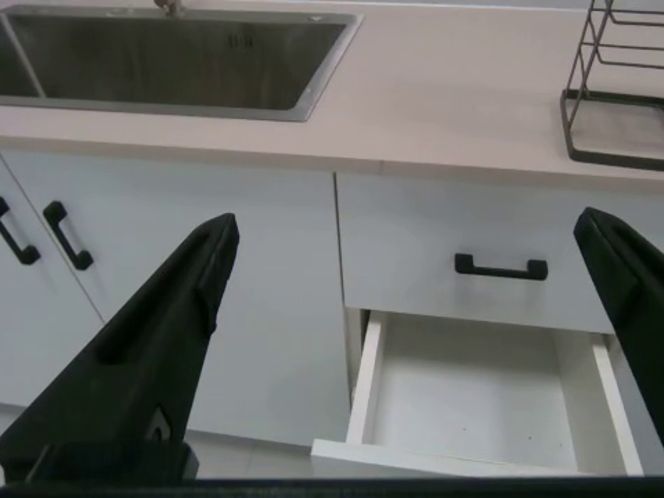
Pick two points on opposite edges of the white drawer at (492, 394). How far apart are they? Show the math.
Actual size: about 31.9 cm
Endpoints: (354, 394), (619, 394)
Apparent size = 619 - 354 = 265 px
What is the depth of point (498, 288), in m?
0.531
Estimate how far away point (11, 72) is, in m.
0.838
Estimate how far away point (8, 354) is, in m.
0.762
